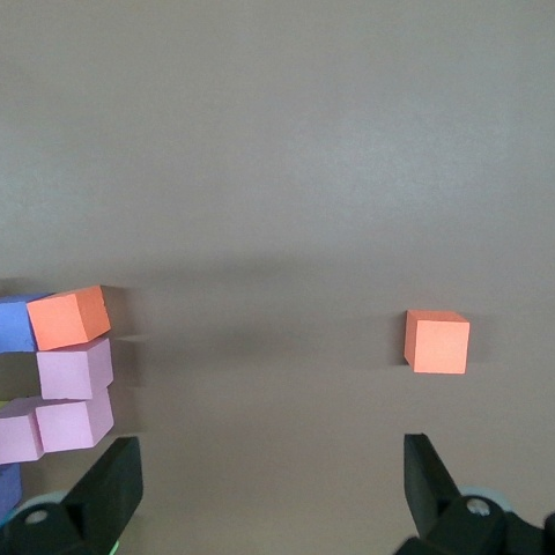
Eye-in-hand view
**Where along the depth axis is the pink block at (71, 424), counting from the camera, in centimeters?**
53.7

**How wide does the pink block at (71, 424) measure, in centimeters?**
5.9

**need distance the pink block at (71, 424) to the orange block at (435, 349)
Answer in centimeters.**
44.3

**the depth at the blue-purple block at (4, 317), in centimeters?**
51.9

